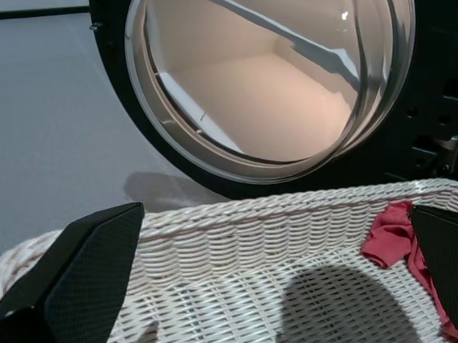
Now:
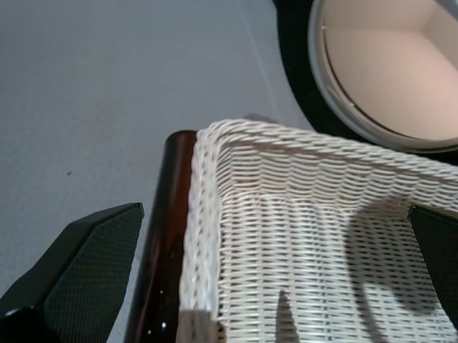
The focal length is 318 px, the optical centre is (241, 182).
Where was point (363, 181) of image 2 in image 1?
[232, 241]
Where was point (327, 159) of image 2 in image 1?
[179, 236]
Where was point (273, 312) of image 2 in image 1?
out of view
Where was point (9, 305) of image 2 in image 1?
on the gripper
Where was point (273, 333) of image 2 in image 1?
out of view
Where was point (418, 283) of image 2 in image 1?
[327, 328]
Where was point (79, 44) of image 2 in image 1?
out of view
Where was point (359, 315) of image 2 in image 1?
out of view
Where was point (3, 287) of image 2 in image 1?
out of view
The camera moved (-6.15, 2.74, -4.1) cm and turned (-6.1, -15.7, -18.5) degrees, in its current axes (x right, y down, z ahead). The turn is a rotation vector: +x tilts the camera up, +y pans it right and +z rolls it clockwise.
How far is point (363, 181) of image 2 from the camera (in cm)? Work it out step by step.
Same point in image 1: (232, 241)
Lens distortion: small
Without the rotation = (232, 241) rotated by (6.1, 15.7, 18.5) degrees = (305, 216)
Shift in x = 305 - 363 = -58 px
Pixels from centre = 305 - 241 = 64 px
Depth = (focal length · move right - pixels from centre · move ahead) / shift = (318 · (-6.15) - 64 · (-4.1)) / (-58) = (-1955.7 - (-262.4)) / (-58) = -1693.3 / (-58) = 29.2 cm
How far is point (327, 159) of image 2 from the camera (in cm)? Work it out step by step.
Same point in image 1: (179, 236)
Lens distortion: small
Without the rotation = (179, 236) rotated by (6.1, 15.7, 18.5) degrees = (258, 193)
Shift in x = 258 - 327 = -69 px
Pixels from centre = 258 - 241 = 17 px
Depth = (focal length · move right - pixels from centre · move ahead) / shift = (318 · (-6.15) - 17 · (-4.1)) / (-69) = (-1955.7 - (-69.7)) / (-69) = -1886 / (-69) = 27.3 cm
